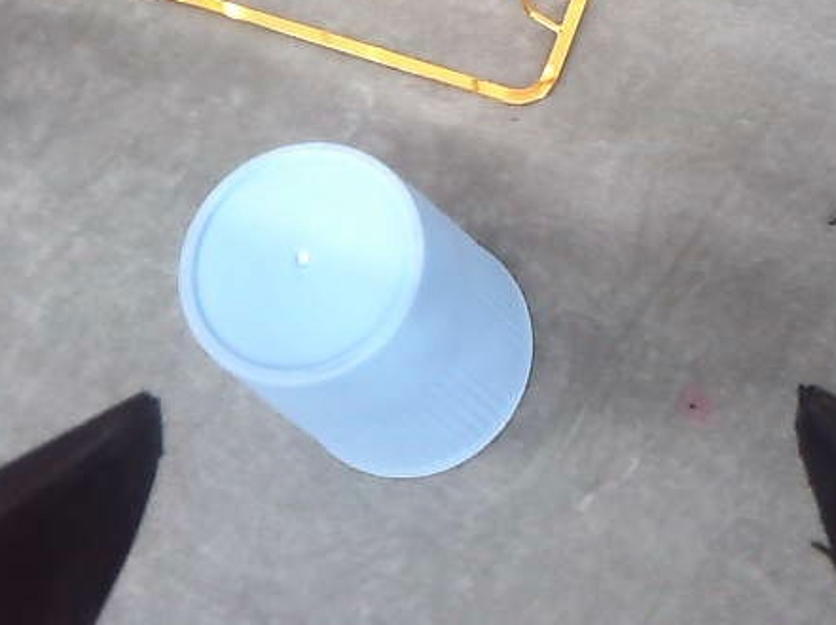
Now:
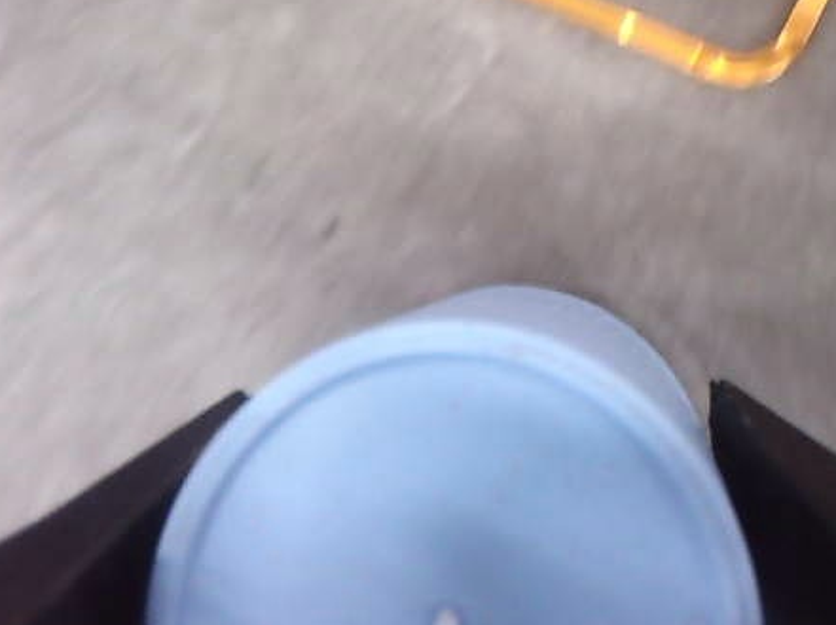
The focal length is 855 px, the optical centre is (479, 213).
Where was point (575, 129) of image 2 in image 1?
[425, 142]
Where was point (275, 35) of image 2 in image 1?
[231, 106]
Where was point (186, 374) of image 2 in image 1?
[181, 325]
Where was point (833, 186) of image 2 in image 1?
[581, 158]
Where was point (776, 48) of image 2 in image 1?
[541, 81]
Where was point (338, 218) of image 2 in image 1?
hidden
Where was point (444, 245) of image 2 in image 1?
hidden
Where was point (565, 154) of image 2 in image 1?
[420, 158]
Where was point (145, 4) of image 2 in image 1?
[143, 97]
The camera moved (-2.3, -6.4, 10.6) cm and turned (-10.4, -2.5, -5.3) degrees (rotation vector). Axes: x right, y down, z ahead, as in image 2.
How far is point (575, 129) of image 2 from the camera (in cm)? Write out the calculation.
Same point in image 1: (425, 142)
Lens distortion: small
Without the rotation = (425, 142) rotated by (10.4, 2.5, 5.3) degrees = (476, -21)
Shift in y = -21 − 129 = -150 px
Pixels from centre = -21 − 213 = -234 px
Depth = (focal length × move down − pixels from centre × move ahead) / shift = (855 × (-6.4) − (-234) × 10.6) / (-150) = (-5472 − (-2480.4)) / (-150) = -2991.6 / (-150) = 19.9 cm
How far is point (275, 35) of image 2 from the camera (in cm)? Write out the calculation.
Same point in image 1: (231, 106)
Lens distortion: small
Without the rotation = (231, 106) rotated by (10.4, 2.5, 5.3) degrees = (280, -77)
Shift in y = -77 − 35 = -112 px
Pixels from centre = -77 − 213 = -290 px
Depth = (focal length × move down − pixels from centre × move ahead) / shift = (855 × (-6.4) − (-290) × 10.6) / (-112) = (-5472 − (-3074)) / (-112) = -2398 / (-112) = 21.4 cm
